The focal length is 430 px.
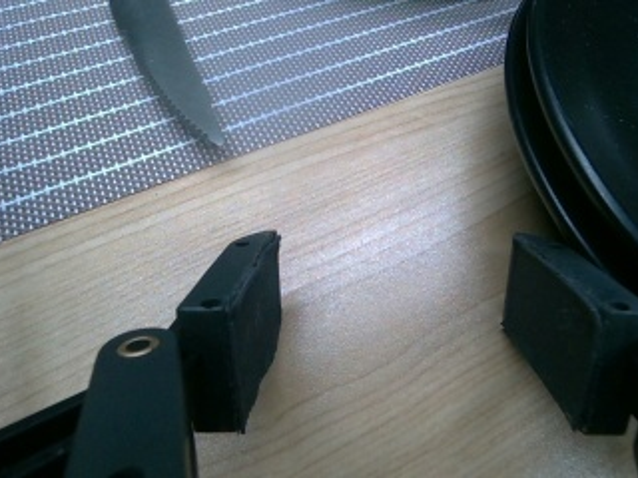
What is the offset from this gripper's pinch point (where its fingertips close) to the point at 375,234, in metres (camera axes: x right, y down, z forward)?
(-0.003, -0.009, 0.007)

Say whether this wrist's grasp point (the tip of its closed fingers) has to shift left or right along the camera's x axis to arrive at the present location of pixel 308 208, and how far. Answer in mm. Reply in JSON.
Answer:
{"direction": "left", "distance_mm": 22}

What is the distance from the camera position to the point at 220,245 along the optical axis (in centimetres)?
11.9

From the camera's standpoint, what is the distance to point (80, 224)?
125mm

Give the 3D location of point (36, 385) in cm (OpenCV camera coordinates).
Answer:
(-6.4, 3.3, 10.3)

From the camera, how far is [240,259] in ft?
0.27

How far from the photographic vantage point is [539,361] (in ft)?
0.27

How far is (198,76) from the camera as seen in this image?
6.00 inches

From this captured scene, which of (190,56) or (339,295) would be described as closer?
(339,295)

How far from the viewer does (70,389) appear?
0.10 metres

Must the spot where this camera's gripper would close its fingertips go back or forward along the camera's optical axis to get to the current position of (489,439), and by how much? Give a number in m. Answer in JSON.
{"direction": "back", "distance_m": 0.021}

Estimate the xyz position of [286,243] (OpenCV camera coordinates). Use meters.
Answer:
(-0.009, 0.001, 0.119)

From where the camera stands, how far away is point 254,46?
0.532ft

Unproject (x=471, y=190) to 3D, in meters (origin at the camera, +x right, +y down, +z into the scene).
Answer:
(0.045, -0.015, 0.125)

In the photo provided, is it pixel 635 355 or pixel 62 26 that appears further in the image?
pixel 62 26

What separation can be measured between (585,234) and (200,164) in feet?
0.34

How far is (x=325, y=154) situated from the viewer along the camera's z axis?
13.4cm

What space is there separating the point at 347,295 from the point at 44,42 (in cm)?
15.1

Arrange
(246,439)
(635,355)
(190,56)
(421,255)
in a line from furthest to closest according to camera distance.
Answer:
(190,56) > (421,255) > (246,439) > (635,355)

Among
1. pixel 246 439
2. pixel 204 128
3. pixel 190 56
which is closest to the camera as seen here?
pixel 246 439

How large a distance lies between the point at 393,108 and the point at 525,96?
4.8cm

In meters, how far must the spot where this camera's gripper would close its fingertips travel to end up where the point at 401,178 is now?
0.03

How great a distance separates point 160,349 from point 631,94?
133 mm

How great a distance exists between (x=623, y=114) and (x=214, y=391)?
0.395 ft

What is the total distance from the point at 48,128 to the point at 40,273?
2.12 inches

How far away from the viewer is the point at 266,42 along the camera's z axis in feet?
0.54
